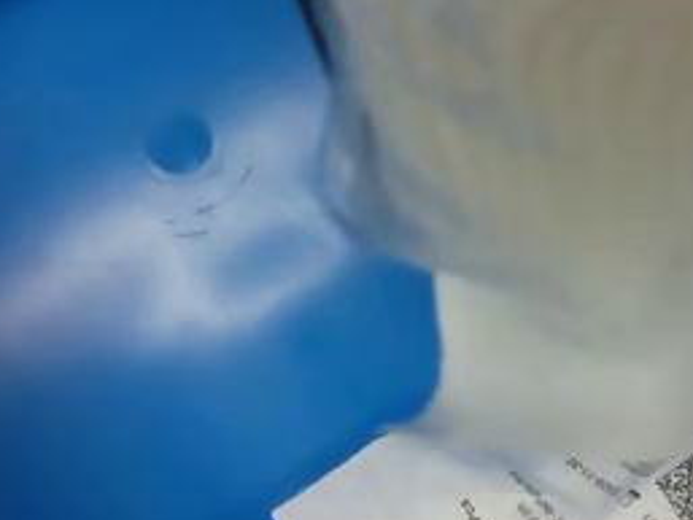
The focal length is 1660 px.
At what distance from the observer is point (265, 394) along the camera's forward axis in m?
0.287

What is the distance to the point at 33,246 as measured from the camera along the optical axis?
29.6 centimetres

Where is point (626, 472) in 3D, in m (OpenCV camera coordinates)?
(0.042, 0.032, 0.249)

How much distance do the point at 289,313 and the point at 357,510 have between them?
4.9 cm

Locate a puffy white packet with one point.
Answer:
(661, 4)

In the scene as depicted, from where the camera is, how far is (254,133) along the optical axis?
0.987 feet

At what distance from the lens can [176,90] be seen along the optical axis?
30.4cm

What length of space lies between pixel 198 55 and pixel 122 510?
83 mm

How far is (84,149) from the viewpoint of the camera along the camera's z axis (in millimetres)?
301

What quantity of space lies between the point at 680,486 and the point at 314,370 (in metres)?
0.069

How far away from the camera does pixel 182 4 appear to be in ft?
1.011

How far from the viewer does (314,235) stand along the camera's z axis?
0.967 feet

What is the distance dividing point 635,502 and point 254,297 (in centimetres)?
7.9

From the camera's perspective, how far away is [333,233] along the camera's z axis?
295mm

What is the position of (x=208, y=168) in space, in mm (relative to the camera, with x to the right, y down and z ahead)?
(-24, -16, 299)
